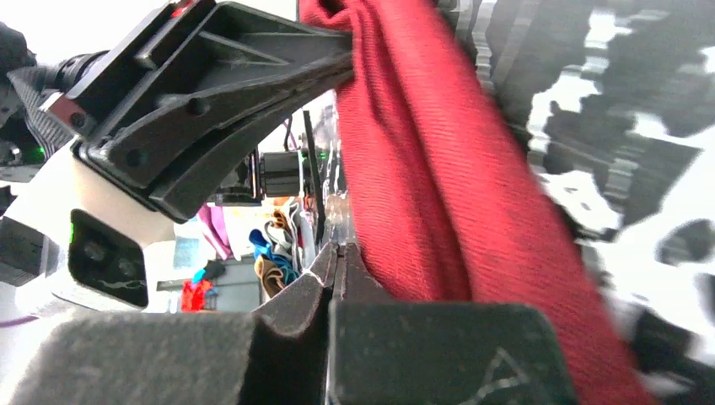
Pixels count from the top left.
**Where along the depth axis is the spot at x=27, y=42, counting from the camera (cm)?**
18.3 cm

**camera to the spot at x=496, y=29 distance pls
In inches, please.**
3.6 in

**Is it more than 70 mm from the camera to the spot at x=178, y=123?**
yes

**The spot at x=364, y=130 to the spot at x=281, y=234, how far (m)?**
0.663 m

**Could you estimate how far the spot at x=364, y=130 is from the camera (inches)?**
5.4 in

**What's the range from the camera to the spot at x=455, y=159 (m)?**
0.090 m

